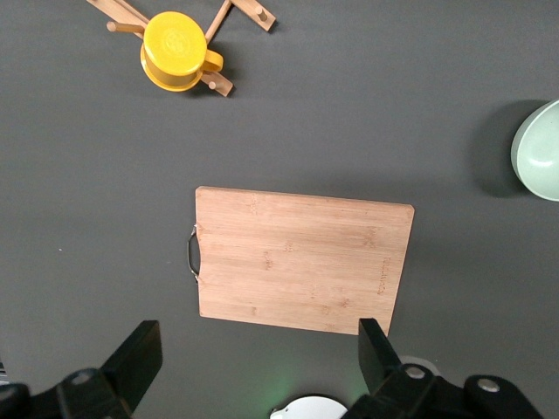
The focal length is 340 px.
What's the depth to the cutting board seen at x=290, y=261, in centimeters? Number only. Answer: 54.5
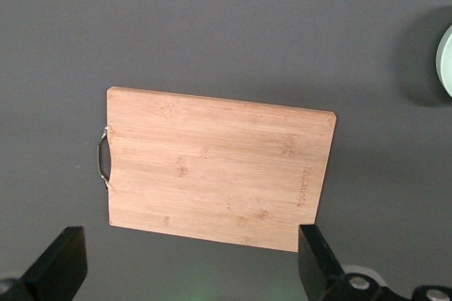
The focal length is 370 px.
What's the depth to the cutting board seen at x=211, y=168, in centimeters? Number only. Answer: 55.2
